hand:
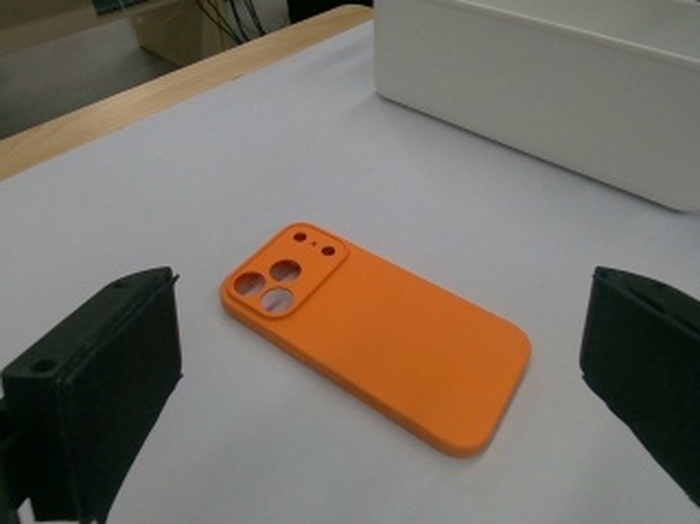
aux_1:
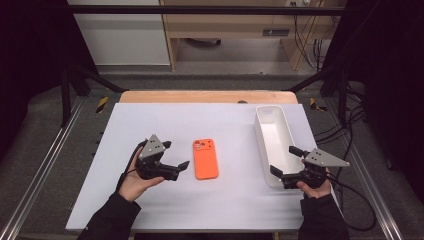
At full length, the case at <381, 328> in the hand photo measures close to 14.7 centimeters.
